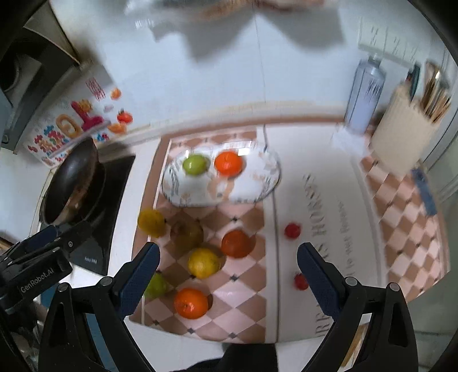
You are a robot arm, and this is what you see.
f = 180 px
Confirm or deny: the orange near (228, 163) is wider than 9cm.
No
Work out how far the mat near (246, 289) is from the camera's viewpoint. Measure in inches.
The mat near (246, 289) sits about 11.5in away.
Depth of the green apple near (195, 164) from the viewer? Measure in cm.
About 38.8cm.
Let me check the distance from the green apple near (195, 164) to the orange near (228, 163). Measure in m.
Around 0.076m.
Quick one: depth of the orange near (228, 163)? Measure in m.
I'd say 0.367m.
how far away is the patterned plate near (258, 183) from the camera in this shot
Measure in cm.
Somewhere near 38.0cm.
